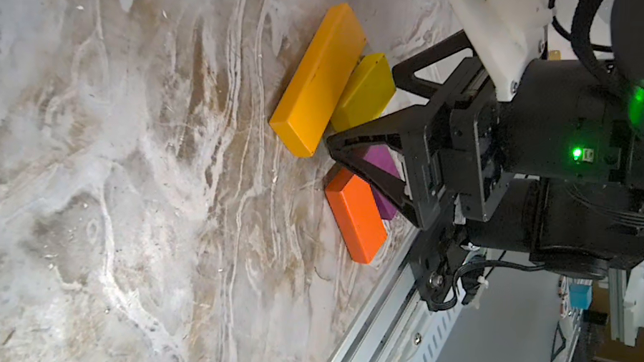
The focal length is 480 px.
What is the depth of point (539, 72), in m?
0.244
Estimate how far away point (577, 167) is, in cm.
23.8
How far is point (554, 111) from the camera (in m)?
0.234
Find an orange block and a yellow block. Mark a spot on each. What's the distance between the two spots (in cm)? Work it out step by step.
Orange block: pixel (351, 200), depth ~ 31.5 cm
Yellow block: pixel (298, 119), depth ~ 27.2 cm
Gap in the image plane ~ 5.5 cm
Depth gap = 31.5 - 27.2 = 4.3 cm
Distance = sqrt(gap in the image plane**2 + depth gap**2) = sqrt(5.5**2 + 4.3**2) = 7.0 cm
